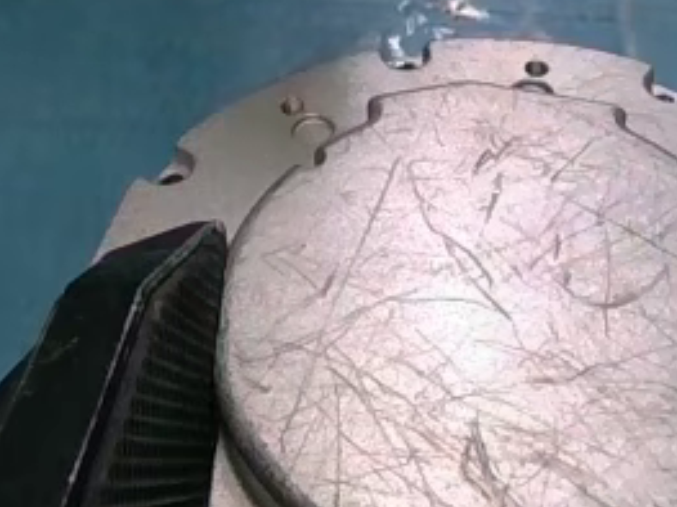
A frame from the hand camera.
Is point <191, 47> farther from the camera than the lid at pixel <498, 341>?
Yes.
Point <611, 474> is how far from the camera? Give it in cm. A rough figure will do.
8 centimetres.
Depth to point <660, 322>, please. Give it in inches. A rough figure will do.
3 inches.
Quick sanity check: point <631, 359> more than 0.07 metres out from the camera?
Yes.
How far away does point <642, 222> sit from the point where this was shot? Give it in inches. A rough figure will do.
4 inches.
